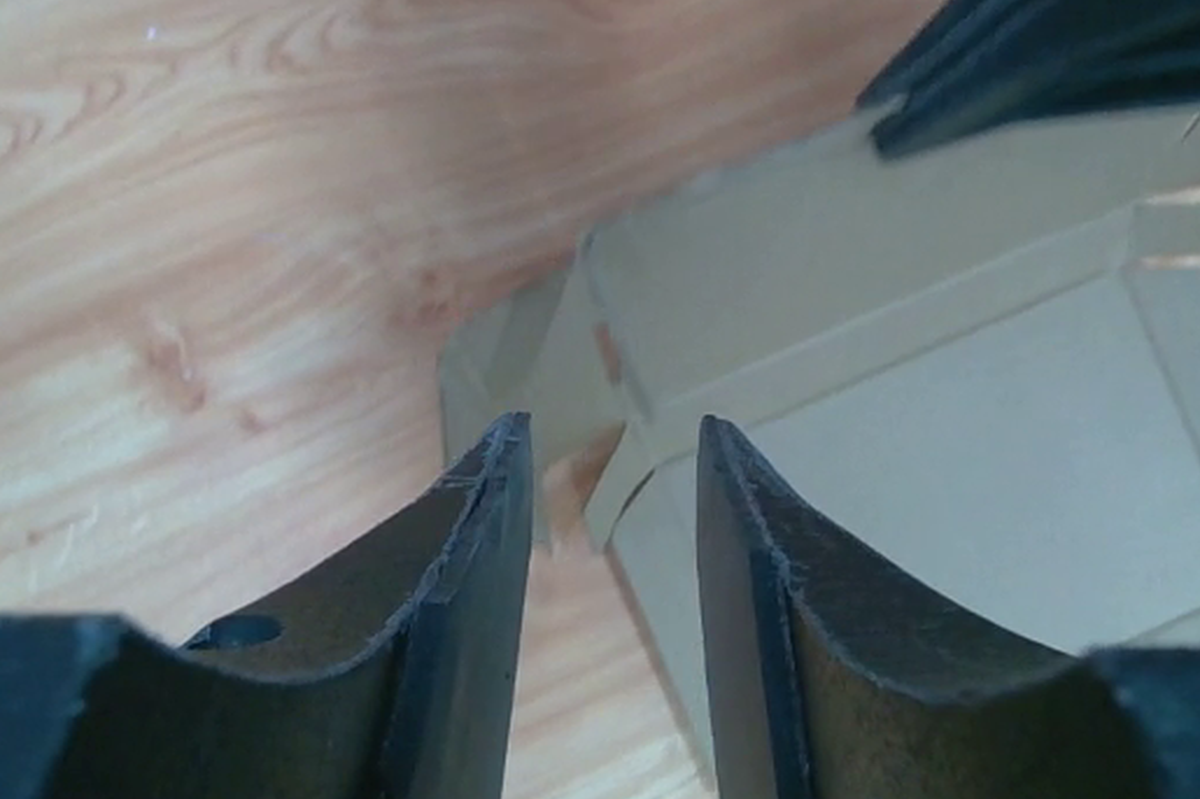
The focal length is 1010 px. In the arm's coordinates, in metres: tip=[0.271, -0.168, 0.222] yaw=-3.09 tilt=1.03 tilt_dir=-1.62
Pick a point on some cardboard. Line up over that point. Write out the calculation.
Cardboard: pixel (984, 378)
Where the gripper would land: (507, 444)
Offset right in the image ≈ 0.180 m
Offset up in the image ≈ 0.027 m
Image right, in the arm's axes = (cos(yaw), sin(yaw)) = (cos(-3.09), sin(-3.09)) = (-0.999, -0.052)
Image up, in the arm's axes = (-sin(yaw), cos(yaw)) = (0.052, -0.999)
Move = offset right × image right + offset up × image up = 0.180 × (-0.999, -0.052) + 0.027 × (0.052, -0.999) = (-0.178, -0.036) m
Goal = tip + move = (0.271, -0.168) + (-0.178, -0.036) = (0.093, -0.204) m
Length of the move = √((-0.178)² + (-0.036)²) = 0.182 m
Lined up before the move (within 0.02 m)? 0.182 ≥ 0.02, so no
